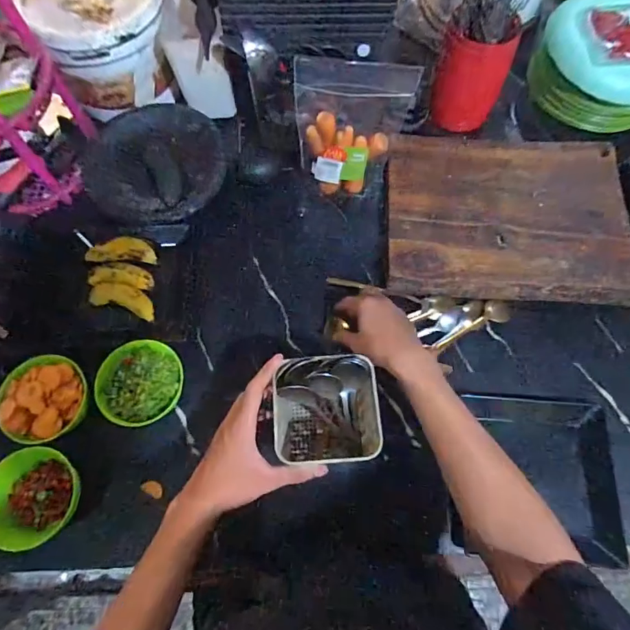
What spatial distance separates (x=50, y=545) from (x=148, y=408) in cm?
19.0

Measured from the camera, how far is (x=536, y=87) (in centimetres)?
81.5

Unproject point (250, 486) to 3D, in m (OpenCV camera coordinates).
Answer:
(-0.068, 0.179, 0.462)

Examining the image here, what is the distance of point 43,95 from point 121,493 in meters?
0.564

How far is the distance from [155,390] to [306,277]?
283mm

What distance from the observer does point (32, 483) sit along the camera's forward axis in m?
0.545

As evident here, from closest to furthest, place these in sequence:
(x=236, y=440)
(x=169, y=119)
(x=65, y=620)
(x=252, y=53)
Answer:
(x=236, y=440) → (x=65, y=620) → (x=252, y=53) → (x=169, y=119)

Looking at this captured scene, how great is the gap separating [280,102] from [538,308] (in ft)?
1.661

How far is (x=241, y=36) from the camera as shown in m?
0.628

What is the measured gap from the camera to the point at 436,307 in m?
0.665

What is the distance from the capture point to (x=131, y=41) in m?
0.663

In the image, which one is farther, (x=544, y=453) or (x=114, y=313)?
(x=114, y=313)

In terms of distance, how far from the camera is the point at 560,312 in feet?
2.169

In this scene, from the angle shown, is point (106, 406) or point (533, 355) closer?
point (106, 406)

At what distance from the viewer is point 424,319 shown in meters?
0.651

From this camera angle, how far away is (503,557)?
383 millimetres

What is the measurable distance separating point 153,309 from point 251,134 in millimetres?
316

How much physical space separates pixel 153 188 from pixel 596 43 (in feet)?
2.439

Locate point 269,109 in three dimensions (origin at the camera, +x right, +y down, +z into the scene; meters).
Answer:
(-0.071, -0.323, 0.694)

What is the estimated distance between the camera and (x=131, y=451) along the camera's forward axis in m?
0.562

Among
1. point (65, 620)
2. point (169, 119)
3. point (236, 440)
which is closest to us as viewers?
point (236, 440)

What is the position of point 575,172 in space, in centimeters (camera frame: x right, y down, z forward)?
(40.8, -22.3, 69.4)

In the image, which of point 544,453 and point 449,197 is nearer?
point 544,453
